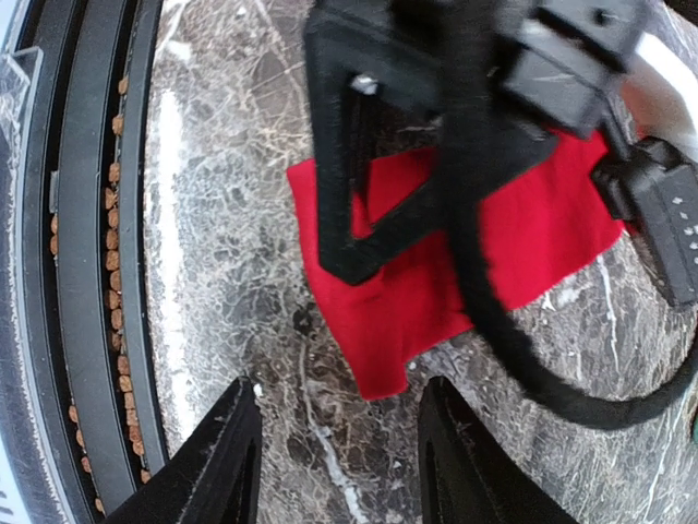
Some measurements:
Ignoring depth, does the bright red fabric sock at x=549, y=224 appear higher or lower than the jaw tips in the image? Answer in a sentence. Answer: The bright red fabric sock at x=549, y=224 is higher in the image.
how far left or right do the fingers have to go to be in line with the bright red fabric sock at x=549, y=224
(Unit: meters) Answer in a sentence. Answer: Measured left/right from the fingertips, the bright red fabric sock at x=549, y=224 sits 0.093 meters right.
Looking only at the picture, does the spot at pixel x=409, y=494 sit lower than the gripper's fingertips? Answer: Yes.
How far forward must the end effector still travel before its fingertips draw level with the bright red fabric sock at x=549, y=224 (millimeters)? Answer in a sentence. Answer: Counting only the direction the gripper points, the bright red fabric sock at x=549, y=224 is ahead of the jaw tips by 86 millimeters.
